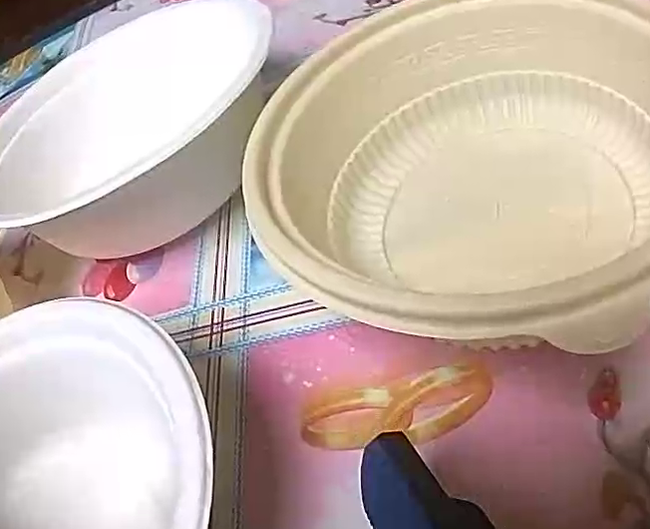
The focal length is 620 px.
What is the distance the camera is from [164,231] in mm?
224

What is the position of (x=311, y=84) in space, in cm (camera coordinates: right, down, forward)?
(-0.3, -6.2, 20.7)

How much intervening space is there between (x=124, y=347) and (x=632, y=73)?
179 millimetres

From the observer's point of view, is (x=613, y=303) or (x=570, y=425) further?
(x=570, y=425)

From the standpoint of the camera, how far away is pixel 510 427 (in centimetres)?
15.1

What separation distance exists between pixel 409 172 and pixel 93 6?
0.420m

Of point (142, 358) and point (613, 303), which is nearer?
point (613, 303)

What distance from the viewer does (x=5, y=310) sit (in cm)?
21.6

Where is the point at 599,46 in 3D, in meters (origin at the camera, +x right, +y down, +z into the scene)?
(0.097, -0.072, 0.186)

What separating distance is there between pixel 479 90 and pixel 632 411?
12.9 centimetres

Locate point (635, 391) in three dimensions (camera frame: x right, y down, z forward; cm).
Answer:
(8.3, 3.2, 14.5)

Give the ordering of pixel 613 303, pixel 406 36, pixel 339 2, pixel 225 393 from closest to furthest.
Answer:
pixel 613 303, pixel 225 393, pixel 406 36, pixel 339 2

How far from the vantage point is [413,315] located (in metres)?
0.127

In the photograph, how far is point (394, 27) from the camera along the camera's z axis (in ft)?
0.701

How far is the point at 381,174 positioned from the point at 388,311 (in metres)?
0.098

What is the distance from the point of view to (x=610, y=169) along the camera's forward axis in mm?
192

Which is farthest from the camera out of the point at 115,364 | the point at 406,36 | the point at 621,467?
the point at 406,36

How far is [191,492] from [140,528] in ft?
0.193

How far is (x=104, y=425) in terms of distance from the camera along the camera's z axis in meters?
0.173

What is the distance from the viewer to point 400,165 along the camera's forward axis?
0.222 metres

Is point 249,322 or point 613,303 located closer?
point 613,303

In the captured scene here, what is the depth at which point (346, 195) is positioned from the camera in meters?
0.209

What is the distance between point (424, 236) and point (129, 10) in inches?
14.84
